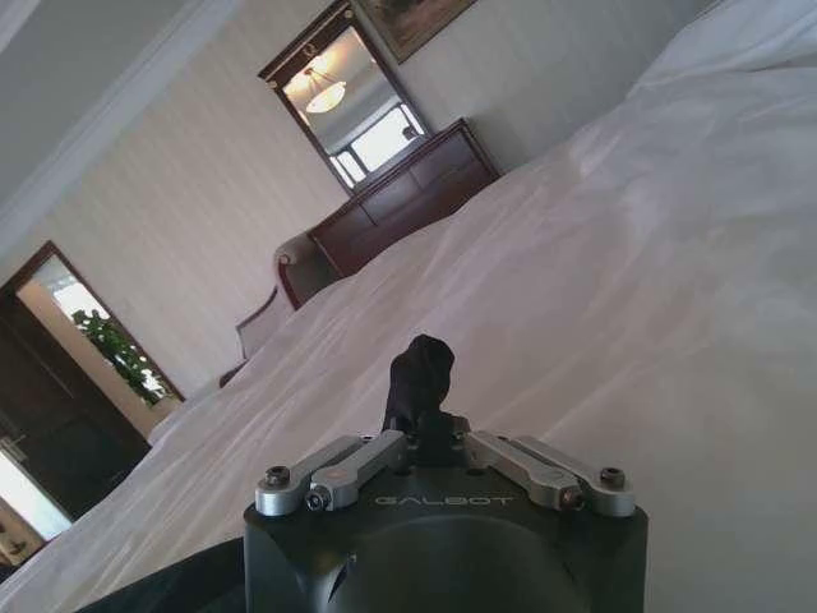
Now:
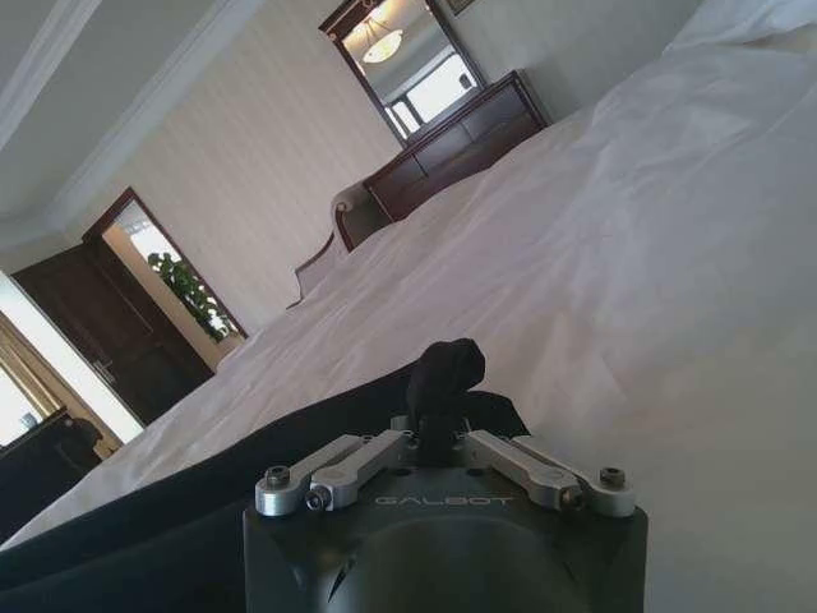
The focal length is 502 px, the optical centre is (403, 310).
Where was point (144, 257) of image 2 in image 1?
[68, 315]
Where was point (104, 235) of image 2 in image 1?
[19, 293]
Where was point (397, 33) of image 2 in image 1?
[341, 85]
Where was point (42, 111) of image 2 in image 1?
out of view
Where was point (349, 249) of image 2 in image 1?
[295, 305]
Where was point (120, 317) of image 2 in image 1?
[36, 384]
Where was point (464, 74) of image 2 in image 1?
[407, 126]
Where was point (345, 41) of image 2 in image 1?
[286, 90]
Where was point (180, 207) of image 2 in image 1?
[108, 262]
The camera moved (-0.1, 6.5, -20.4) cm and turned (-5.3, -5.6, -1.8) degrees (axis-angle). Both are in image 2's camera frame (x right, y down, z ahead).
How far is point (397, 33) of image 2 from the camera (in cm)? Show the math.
Match in image 1: (341, 85)
Lens distortion: small
Corrected for the turn = (341, 85) rotated by (5.3, 5.6, 1.8) degrees = (397, 27)
Shift in y = 27 - 33 = -6 px, too small to triangulate
Estimated depth ~ 321.1 cm
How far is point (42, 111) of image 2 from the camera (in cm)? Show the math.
Match in image 1: out of view, so can't triangulate
Estimated depth ~ 322.1 cm
